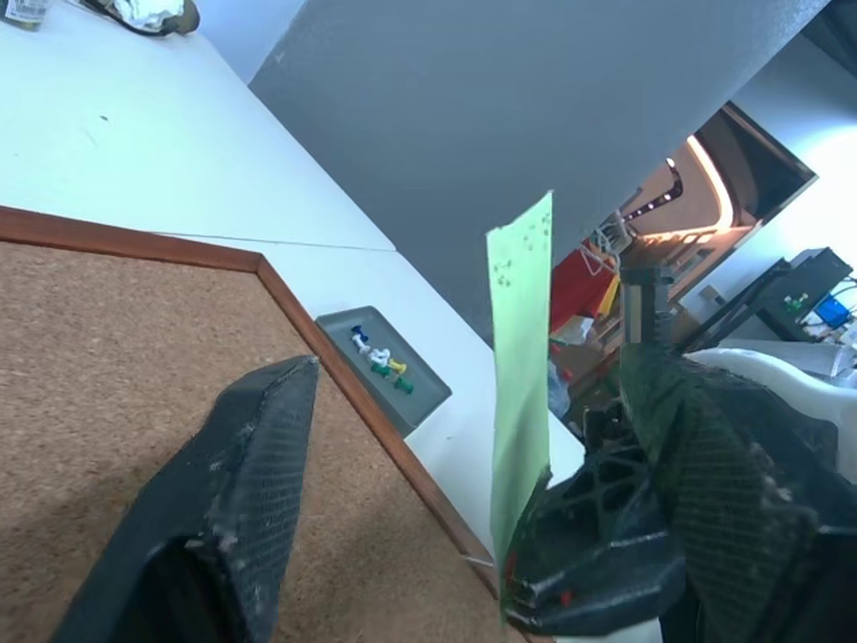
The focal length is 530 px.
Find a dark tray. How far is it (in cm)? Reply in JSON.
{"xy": [406, 411], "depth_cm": 33.6}
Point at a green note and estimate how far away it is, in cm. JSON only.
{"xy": [518, 247], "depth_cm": 10.1}
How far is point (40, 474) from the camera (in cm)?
13.6
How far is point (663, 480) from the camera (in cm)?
8.5
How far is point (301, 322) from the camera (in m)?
0.292
